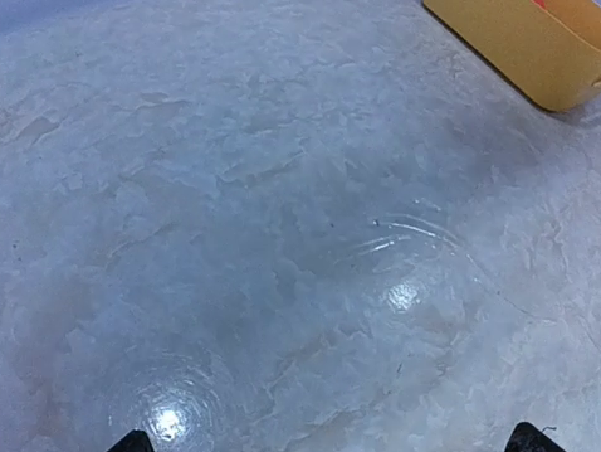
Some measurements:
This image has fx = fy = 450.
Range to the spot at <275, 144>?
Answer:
Approximately 375 mm
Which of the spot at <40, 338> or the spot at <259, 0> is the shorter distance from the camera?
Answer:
The spot at <40, 338>
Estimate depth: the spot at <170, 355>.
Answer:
Approximately 262 mm
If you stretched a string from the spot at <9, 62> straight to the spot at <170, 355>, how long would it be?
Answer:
Approximately 370 mm
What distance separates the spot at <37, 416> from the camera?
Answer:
Approximately 223 mm
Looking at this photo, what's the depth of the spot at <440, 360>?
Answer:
Approximately 290 mm
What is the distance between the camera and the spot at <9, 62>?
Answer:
Approximately 388 mm
